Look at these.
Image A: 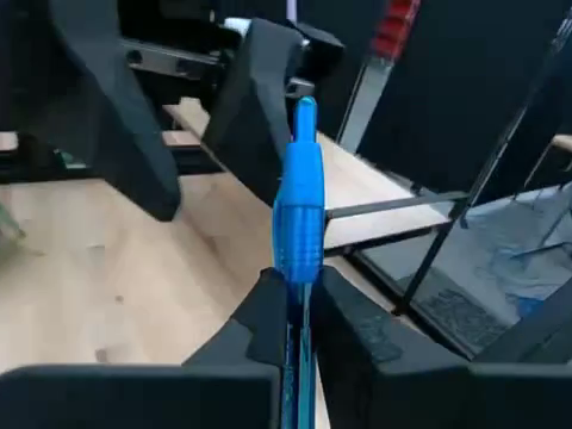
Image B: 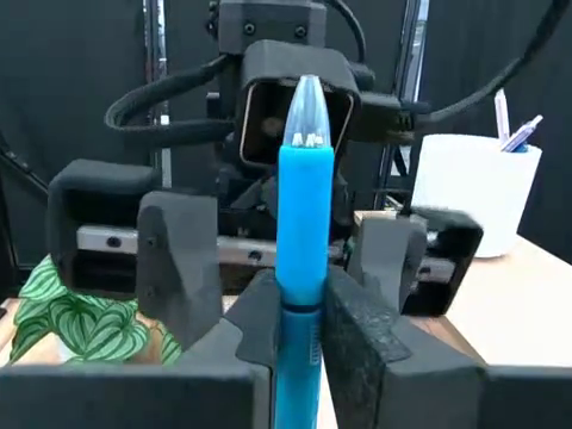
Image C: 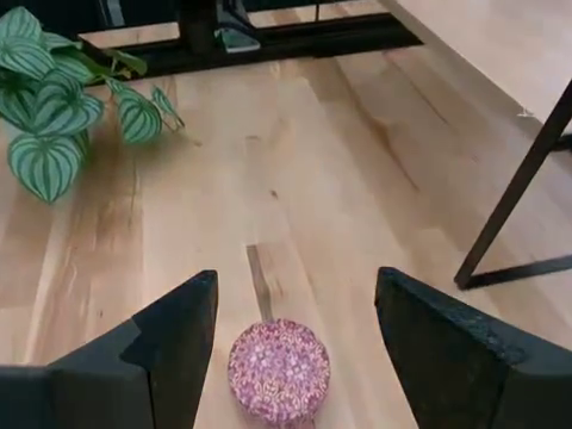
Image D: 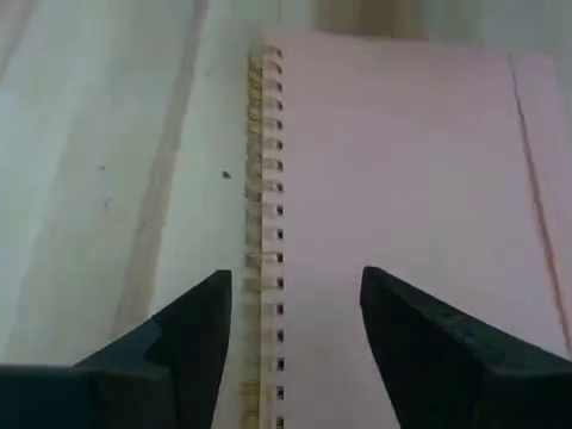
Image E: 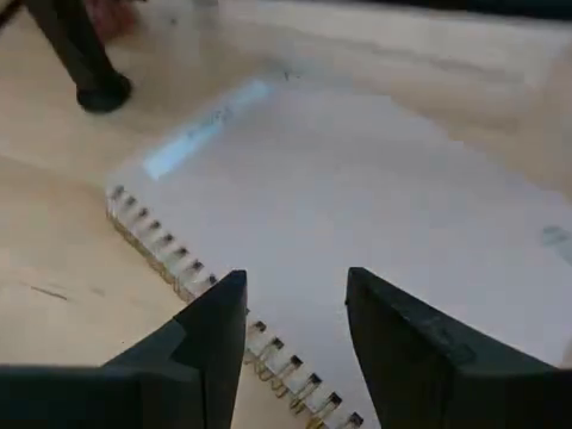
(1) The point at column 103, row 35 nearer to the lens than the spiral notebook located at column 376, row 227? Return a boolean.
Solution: False
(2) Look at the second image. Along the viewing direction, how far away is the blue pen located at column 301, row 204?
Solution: Approximately 0.09 metres
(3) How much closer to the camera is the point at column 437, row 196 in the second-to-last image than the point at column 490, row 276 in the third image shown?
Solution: 0.16 metres
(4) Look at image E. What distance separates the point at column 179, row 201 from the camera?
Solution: Approximately 0.17 metres
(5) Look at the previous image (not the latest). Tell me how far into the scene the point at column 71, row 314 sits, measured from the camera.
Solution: Approximately 0.13 metres
